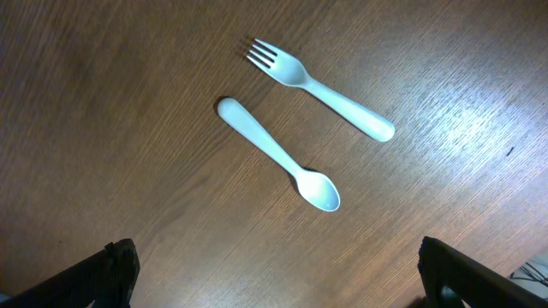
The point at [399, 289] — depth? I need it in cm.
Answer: about 35.0cm
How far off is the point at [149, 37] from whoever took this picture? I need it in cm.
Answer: about 24.7cm
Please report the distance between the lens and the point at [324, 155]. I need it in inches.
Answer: about 11.3in
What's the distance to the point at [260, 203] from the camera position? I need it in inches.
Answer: about 12.0in
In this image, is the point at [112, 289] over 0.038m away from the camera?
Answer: yes
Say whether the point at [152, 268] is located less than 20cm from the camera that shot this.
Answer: no
